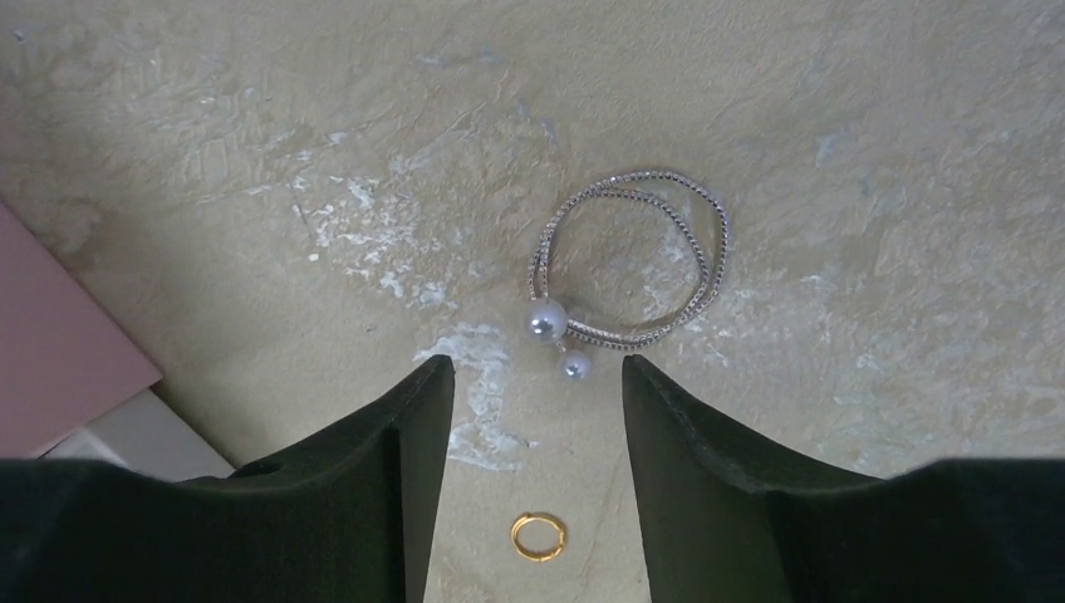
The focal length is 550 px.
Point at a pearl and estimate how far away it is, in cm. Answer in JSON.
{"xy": [545, 313], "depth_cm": 18.2}
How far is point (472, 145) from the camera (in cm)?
17.3
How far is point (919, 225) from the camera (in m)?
0.176
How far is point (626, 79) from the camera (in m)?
0.166
